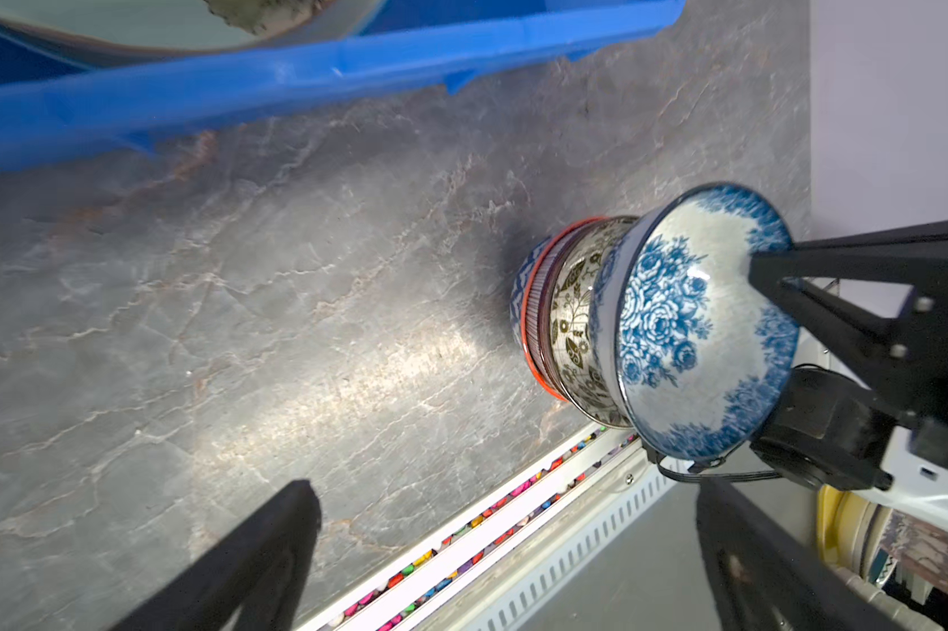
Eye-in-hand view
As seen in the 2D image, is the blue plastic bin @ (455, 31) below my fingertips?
No.

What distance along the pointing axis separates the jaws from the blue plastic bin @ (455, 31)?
Something like 0.108 m.

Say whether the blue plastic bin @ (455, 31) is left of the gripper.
Yes.

